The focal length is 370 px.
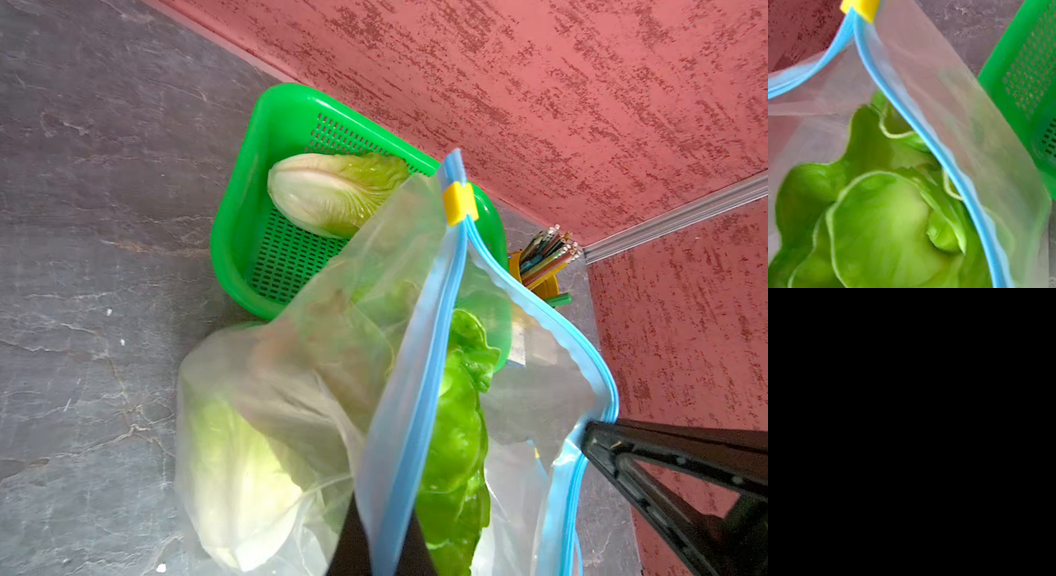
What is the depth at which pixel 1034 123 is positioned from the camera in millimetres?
397

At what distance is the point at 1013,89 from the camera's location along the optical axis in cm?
36.4

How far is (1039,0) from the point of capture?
348mm

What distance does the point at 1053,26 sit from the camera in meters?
0.368

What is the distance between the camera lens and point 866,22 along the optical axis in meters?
0.114

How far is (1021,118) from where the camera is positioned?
383mm

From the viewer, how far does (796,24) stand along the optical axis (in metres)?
0.606

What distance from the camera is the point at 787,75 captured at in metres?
0.150

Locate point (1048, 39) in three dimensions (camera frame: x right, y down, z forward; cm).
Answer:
(14.2, -9.9, 37.0)

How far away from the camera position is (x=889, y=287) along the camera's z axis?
13.6 cm
